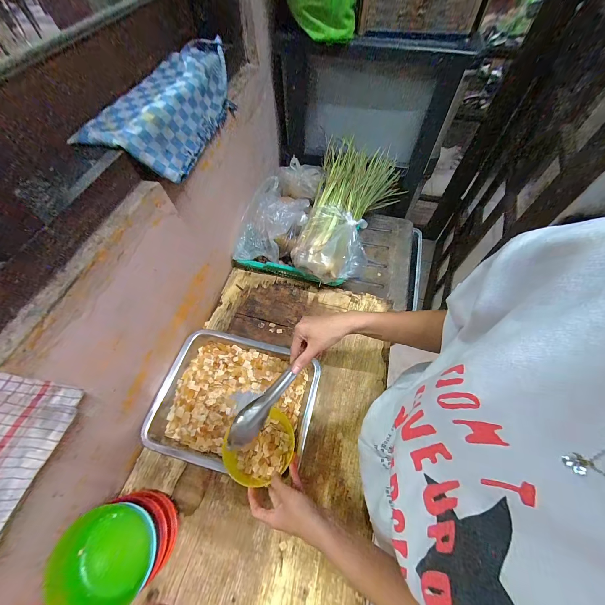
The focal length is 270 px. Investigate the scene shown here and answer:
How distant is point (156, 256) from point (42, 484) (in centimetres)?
33.2

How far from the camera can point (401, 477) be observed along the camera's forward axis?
276 mm

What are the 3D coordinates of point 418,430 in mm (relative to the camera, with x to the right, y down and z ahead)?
(117, 129, 269)

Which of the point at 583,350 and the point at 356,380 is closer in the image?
the point at 583,350

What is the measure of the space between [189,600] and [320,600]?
20.2 centimetres

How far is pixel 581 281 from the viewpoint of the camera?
0.190m

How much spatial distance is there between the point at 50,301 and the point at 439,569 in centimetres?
46.2

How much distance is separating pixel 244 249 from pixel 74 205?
1.265ft

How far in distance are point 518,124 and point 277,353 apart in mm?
1239

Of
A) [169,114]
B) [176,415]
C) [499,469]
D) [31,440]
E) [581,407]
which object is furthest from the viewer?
[176,415]

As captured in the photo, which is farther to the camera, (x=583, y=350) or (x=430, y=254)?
(x=430, y=254)

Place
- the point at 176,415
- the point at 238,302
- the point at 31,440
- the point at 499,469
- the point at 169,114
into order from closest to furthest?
1. the point at 499,469
2. the point at 31,440
3. the point at 169,114
4. the point at 176,415
5. the point at 238,302

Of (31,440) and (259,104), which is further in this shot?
(259,104)

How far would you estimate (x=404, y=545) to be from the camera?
10.27 inches

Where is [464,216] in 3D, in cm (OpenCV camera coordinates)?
(106.9, -56.9, 174.7)

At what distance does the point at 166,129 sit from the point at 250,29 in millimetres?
374

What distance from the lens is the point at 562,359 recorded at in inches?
7.24

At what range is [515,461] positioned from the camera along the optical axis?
0.622 feet

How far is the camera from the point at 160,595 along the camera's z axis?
414 millimetres

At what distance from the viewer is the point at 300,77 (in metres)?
0.749

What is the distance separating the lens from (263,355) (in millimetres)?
577

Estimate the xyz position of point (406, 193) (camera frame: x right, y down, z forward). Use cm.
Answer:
(34.7, -36.5, 88.9)

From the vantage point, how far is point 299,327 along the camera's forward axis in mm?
425
